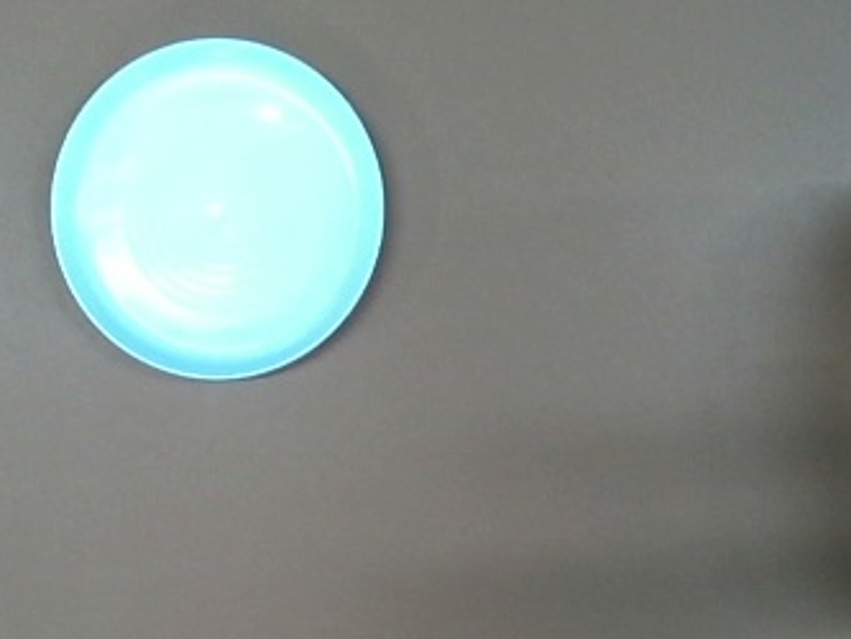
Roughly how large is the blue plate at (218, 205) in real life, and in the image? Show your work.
Actual size: about 18.7 cm
Edges: (217, 39), (217, 379)
Apparent size = 379 - 39 = 340 px
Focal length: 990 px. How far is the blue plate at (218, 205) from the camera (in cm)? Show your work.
Distance from the camera = focal length * actual size / apparent size = 990 * 18.7 / 340 = 54.5 cm
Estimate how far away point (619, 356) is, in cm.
56.9
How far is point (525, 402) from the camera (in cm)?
57.4
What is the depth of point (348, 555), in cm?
58.7
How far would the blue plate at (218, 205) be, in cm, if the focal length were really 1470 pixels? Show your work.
Distance from the camera = focal length * actual size / apparent size = 1470 * 18.7 / 340 = 80.8 cm
